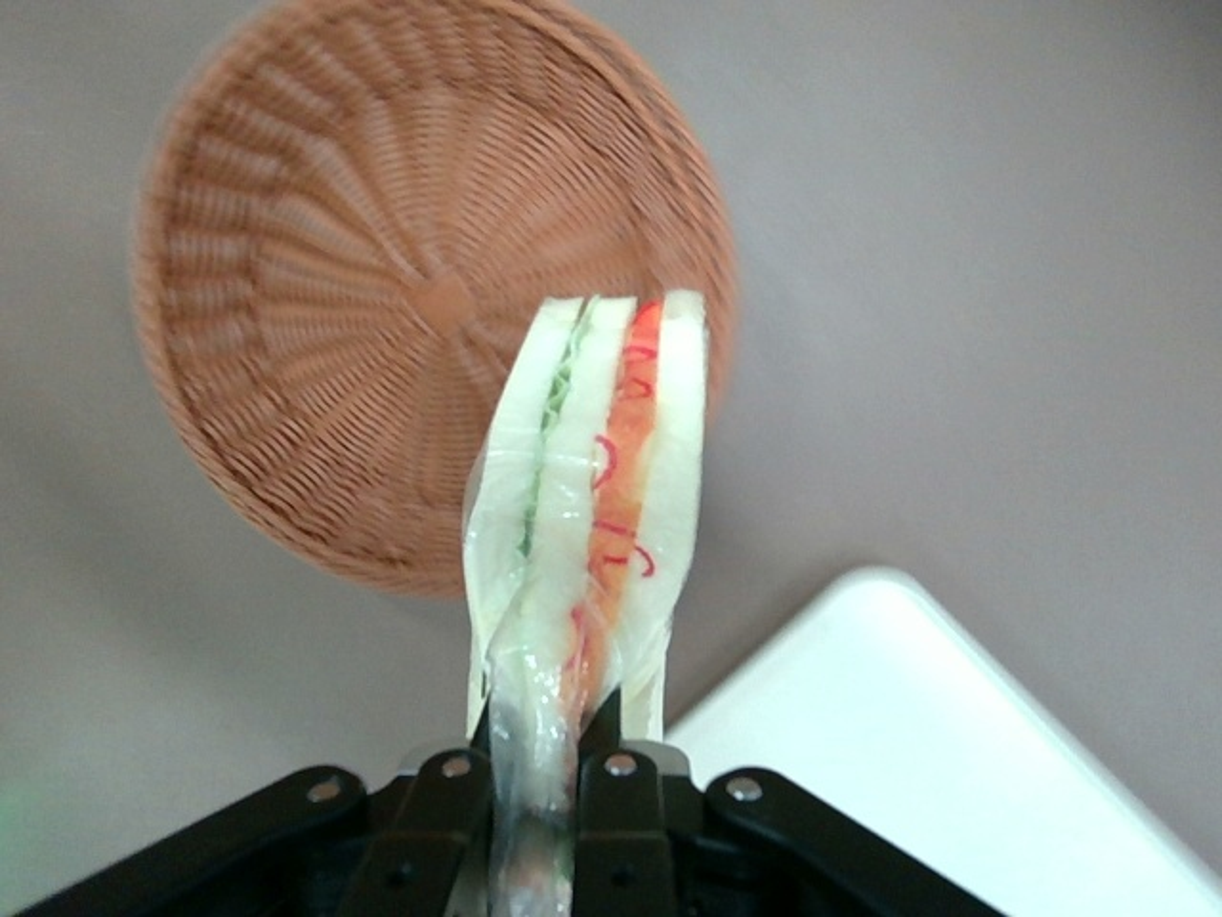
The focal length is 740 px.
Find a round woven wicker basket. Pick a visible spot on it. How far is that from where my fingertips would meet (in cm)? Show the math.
Where the fingertips would meet: pixel (561, 705), depth ≈ 16.3 cm
Round woven wicker basket: pixel (388, 172), depth ≈ 38.2 cm
Forward = object depth - fingertip depth = 38.2 - 16.3 = 21.9 cm
Right of the fingertips ≈ -10.6 cm
Down from the fingertips ≈ -20.5 cm
Distance = √(forward² + right² + down²) = √(21.9² + (-10.6)² + (-20.5)²) = 31.8 cm
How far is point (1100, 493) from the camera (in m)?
0.400
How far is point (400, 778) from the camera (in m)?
0.121
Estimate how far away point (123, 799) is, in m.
0.486
